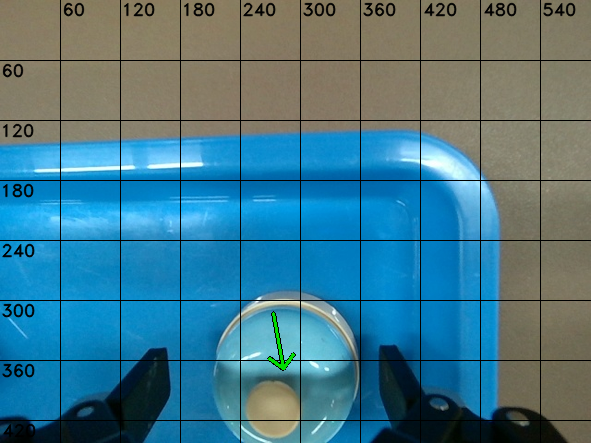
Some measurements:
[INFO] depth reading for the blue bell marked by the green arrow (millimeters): 131
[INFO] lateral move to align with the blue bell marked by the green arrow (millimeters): 5 to the right
